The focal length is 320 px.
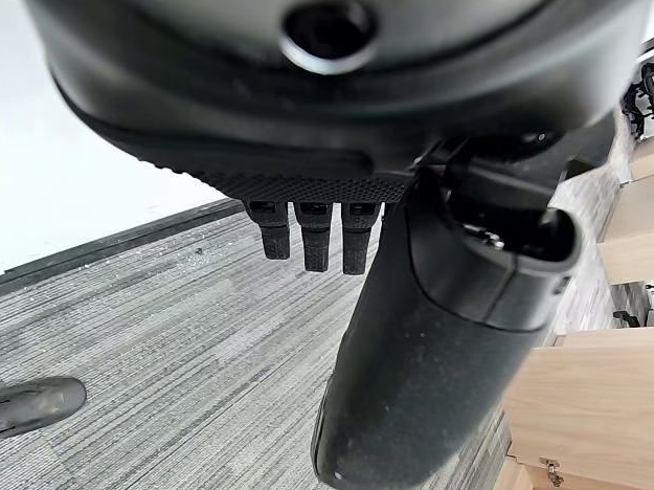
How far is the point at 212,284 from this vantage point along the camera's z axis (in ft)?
2.116

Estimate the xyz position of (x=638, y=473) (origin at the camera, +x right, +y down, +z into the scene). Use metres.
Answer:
(0.900, 0.660, 0.822)

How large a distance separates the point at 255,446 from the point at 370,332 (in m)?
0.697

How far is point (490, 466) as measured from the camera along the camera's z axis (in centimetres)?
105.5

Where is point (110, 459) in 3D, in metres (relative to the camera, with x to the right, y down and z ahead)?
(-0.336, 0.332, 0.495)

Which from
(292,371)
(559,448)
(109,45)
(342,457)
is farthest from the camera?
(559,448)

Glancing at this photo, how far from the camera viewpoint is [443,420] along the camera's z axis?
6.3cm

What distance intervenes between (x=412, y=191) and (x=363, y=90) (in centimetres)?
2.1

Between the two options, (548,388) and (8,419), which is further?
(548,388)

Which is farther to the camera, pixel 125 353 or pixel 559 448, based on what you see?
pixel 559 448

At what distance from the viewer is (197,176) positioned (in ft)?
0.237

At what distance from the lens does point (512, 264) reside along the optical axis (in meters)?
0.049

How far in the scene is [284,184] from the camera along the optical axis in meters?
0.083

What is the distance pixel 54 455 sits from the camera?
45.9 centimetres

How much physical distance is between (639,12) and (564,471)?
142.3cm

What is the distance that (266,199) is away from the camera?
0.305ft

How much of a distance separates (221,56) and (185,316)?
0.630 m
